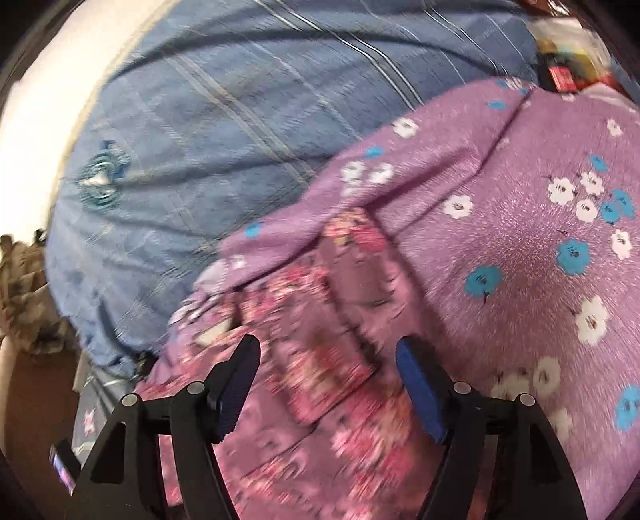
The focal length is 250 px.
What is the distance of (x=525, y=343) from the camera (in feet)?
0.25

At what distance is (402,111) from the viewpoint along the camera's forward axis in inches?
8.46

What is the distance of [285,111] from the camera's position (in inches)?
8.71

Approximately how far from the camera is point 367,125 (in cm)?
22.7

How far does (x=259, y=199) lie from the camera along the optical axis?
273 millimetres

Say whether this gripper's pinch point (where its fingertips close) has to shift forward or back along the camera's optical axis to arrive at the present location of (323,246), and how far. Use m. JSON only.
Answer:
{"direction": "forward", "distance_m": 0.066}

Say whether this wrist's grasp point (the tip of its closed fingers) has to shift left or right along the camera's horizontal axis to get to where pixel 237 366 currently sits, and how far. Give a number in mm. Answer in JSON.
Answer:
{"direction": "left", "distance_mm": 36}

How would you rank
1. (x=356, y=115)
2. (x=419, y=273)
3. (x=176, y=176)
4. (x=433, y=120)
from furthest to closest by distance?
(x=176, y=176) > (x=356, y=115) > (x=433, y=120) > (x=419, y=273)

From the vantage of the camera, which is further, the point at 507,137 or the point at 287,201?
the point at 287,201

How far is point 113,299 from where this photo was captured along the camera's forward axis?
1.143ft

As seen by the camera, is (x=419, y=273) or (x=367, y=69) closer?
(x=419, y=273)

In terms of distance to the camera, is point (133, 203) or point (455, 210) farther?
point (133, 203)

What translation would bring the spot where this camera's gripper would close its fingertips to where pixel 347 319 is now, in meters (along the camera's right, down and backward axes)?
(0.012, -0.010, -0.011)

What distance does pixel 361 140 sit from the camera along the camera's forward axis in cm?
21.4

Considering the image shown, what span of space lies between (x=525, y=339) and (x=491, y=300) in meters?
0.03

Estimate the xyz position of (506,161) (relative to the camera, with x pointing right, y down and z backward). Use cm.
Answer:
(14.1, -8.8, -13.8)

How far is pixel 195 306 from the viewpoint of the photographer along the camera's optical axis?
299 millimetres

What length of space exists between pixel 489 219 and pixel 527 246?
1.31 inches

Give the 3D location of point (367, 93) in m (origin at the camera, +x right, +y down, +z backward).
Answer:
(0.045, -0.191, -0.207)

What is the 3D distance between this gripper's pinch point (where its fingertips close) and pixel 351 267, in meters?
0.06

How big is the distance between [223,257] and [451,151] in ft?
0.85

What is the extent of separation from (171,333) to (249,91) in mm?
385

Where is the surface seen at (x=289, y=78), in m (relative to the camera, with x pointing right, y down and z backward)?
(-0.038, -0.210, -0.201)

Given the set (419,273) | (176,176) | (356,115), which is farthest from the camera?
(176,176)

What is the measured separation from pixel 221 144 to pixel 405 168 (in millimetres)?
205

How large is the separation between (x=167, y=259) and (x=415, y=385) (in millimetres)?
354

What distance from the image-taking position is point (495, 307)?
97mm
